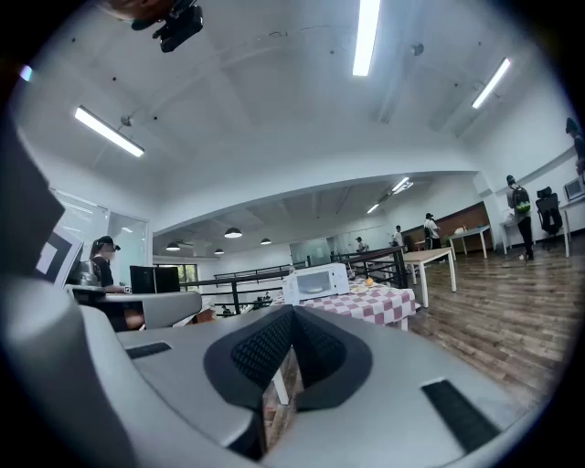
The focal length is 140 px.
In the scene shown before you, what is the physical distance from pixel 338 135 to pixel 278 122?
1.165 m

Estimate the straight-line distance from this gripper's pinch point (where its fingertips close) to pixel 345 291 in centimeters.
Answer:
110.3

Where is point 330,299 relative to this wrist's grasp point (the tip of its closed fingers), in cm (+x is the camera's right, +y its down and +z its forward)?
(30.7, 46.0, 88.2)

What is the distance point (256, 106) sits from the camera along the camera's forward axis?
1.831 m

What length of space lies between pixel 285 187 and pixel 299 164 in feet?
1.612

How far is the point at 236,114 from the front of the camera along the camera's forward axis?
6.176 ft

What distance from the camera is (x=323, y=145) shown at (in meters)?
2.134

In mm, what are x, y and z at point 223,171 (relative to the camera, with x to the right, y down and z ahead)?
(-1266, -1150, 2287)

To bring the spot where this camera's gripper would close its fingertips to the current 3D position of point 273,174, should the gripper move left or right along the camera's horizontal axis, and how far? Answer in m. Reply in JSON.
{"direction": "left", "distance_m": 0.286}

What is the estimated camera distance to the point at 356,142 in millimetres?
2072

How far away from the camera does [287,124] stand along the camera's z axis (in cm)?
222.9

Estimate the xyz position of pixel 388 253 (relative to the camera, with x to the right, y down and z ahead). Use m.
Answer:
(1.410, 0.300, 1.771)

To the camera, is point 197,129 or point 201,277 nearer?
point 197,129

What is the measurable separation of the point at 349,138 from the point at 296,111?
108.0 centimetres

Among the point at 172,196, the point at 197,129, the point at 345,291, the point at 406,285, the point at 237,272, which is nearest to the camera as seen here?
the point at 345,291

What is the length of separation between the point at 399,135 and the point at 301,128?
1.989 metres

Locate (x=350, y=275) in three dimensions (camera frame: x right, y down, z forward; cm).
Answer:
(71.0, 51.2, 155.2)

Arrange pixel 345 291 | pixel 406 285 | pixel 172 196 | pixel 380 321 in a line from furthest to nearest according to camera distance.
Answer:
pixel 172 196 > pixel 406 285 > pixel 345 291 > pixel 380 321

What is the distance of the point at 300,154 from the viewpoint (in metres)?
2.155

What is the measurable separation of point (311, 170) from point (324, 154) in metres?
0.419

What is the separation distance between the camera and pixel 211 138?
7.112ft

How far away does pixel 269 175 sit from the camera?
2148 mm

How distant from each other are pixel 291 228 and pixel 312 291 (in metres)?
5.343

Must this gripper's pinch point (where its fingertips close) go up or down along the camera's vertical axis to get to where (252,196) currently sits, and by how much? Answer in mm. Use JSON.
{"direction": "up", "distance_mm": 629}

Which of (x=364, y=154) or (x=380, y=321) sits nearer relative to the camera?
(x=380, y=321)

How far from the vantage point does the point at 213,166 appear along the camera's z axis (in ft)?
7.648

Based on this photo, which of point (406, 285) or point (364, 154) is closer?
point (406, 285)
